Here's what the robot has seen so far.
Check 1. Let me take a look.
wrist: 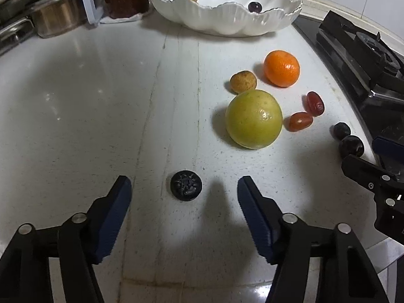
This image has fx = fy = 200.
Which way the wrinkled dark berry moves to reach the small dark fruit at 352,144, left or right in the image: right.
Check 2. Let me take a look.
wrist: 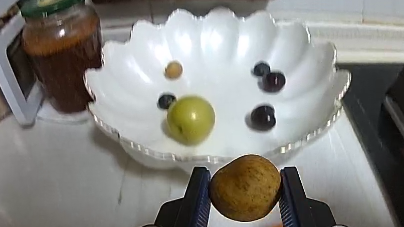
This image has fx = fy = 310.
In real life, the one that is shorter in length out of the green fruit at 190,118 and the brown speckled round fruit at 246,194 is the brown speckled round fruit.
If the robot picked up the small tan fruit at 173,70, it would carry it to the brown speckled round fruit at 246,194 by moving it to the right in the frame.
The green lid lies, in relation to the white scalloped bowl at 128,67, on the left side of it in the image.
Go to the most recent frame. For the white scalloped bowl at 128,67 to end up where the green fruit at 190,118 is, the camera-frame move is 9.6 cm to the right, 5.8 cm down and 7.9 cm back.
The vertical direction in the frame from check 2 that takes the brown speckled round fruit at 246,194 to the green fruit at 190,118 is up.
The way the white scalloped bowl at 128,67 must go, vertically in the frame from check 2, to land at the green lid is up.
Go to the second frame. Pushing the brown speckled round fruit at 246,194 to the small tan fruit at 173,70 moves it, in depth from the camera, farther
